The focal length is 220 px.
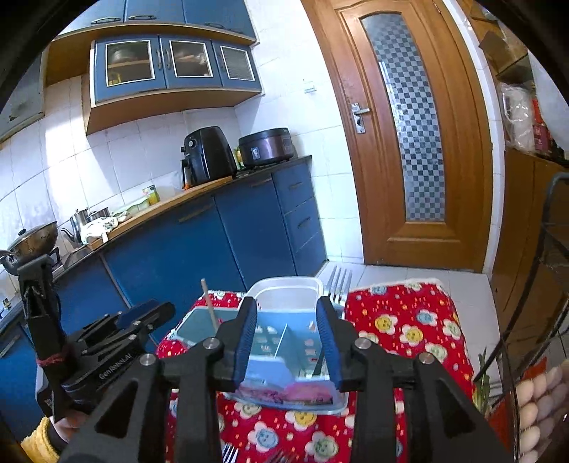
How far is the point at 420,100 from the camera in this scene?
30.94 inches

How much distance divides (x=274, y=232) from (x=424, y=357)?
1060 millimetres

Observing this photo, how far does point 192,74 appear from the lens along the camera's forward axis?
786 millimetres

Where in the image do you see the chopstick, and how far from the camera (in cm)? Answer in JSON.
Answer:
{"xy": [210, 307], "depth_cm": 26.1}

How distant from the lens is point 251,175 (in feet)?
2.969

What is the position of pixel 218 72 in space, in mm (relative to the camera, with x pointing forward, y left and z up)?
(908, 380, 997)

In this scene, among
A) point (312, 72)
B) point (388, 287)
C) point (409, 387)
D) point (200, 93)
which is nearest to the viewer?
point (409, 387)

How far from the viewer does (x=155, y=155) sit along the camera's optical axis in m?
0.998

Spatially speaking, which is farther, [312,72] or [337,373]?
[312,72]

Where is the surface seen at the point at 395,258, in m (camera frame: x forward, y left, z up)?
(1.302, -0.723, -0.072)

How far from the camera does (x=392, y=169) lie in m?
1.066

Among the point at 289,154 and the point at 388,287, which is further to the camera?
the point at 289,154

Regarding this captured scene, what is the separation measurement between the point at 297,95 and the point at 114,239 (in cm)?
127.5

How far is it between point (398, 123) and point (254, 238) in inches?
38.60

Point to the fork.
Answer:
[339, 281]

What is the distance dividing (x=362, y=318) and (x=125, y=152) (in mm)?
1266

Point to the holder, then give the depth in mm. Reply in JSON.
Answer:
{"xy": [199, 322], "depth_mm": 265}

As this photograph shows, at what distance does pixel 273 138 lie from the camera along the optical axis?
110.2cm

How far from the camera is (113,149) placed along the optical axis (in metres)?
0.782

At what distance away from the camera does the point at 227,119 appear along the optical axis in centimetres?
137.7
